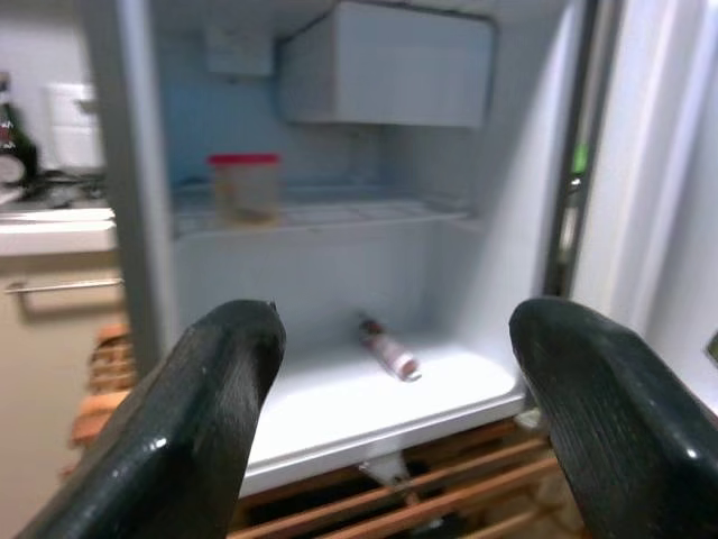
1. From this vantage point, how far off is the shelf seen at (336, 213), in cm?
53.7
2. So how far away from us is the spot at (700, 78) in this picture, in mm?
346
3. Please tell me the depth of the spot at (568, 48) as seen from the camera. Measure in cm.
42.7
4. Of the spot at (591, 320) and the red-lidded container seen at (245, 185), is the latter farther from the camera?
Yes
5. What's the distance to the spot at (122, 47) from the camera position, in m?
0.272
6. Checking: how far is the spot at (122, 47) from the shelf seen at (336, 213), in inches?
11.7
